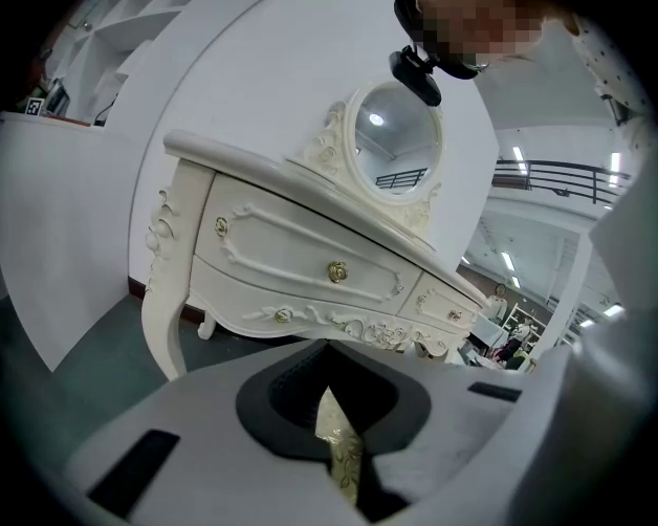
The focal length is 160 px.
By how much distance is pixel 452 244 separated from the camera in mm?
867

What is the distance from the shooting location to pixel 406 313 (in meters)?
0.340

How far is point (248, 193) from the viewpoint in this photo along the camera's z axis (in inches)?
6.40

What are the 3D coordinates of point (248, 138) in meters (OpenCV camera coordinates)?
(-0.292, -0.455, 0.455)

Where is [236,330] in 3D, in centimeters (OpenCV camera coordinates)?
(-14.5, 10.6, 21.7)

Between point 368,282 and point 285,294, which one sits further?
point 368,282

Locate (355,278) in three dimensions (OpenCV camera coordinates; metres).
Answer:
(0.044, 0.025, 0.256)

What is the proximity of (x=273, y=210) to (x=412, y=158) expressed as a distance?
792 millimetres

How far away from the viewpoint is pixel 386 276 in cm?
28.0

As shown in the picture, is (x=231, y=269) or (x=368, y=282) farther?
(x=368, y=282)

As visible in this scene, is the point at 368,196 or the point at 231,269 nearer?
the point at 231,269

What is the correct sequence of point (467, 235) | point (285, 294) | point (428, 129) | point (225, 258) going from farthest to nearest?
point (467, 235) → point (428, 129) → point (285, 294) → point (225, 258)

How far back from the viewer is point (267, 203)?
0.555 feet

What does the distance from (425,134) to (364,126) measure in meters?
0.364

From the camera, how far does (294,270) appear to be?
0.209 m

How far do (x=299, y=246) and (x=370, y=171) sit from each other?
22.97 inches

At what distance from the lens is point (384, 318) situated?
32.2cm

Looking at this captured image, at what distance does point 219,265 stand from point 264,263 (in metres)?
0.064

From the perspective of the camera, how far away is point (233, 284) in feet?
0.638

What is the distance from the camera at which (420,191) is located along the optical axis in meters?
0.655

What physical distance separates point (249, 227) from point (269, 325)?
149mm

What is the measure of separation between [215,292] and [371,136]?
75.9cm

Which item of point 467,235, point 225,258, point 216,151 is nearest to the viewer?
point 216,151
